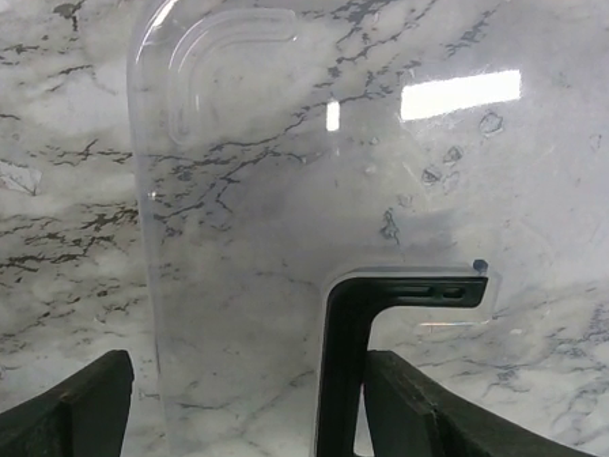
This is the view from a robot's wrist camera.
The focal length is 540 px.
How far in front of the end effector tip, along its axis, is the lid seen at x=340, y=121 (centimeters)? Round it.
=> Something like 4 centimeters.
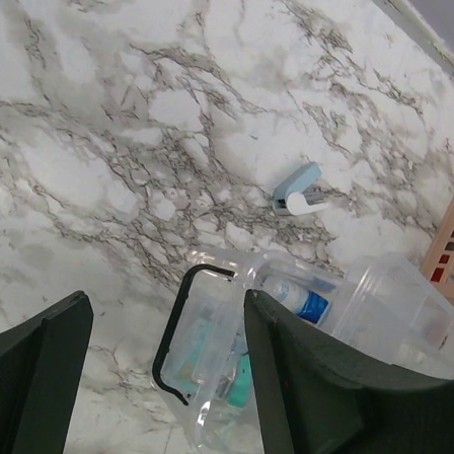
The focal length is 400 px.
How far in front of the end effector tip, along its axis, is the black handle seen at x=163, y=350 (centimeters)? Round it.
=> Something like 6 centimeters.
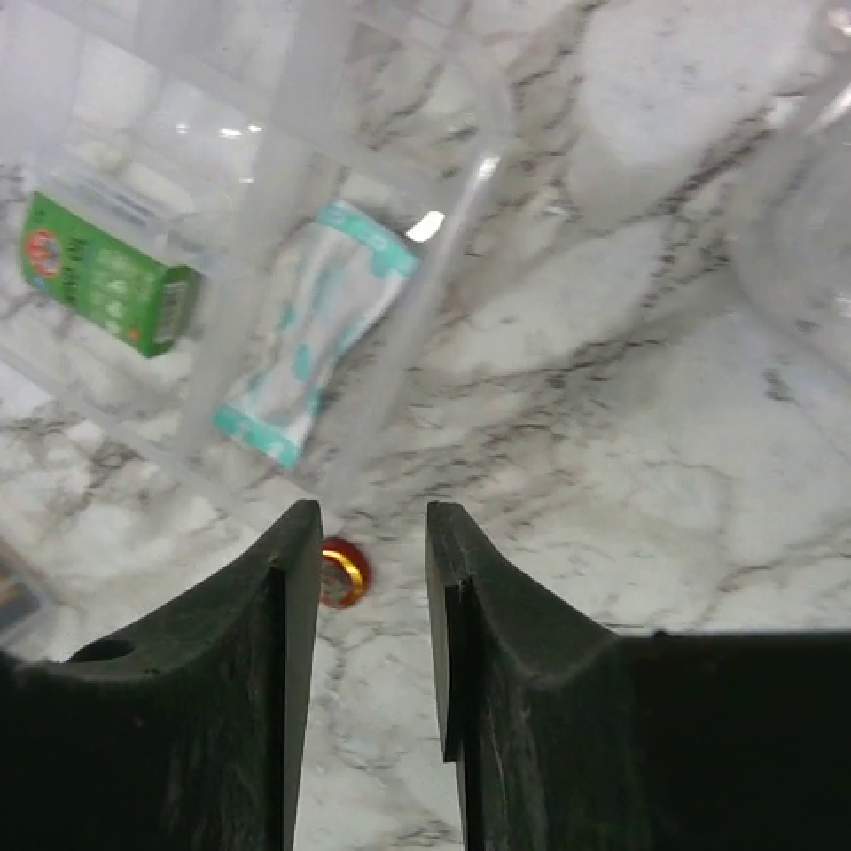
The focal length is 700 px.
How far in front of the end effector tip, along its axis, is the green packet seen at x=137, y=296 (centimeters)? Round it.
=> Something like 9 centimeters.
